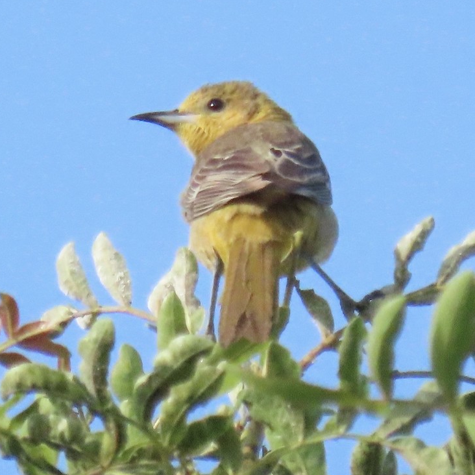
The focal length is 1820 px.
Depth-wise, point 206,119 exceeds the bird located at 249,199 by 22.3 cm.
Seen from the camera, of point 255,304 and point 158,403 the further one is point 255,304.
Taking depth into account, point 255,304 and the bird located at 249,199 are 9.7 cm apart.
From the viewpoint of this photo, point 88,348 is 38.5 cm away.
